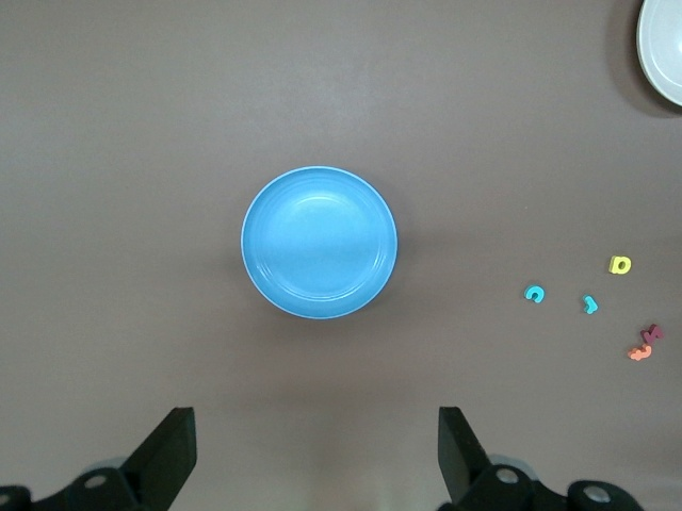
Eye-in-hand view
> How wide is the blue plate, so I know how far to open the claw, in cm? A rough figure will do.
20 cm.
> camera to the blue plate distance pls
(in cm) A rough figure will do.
54 cm.
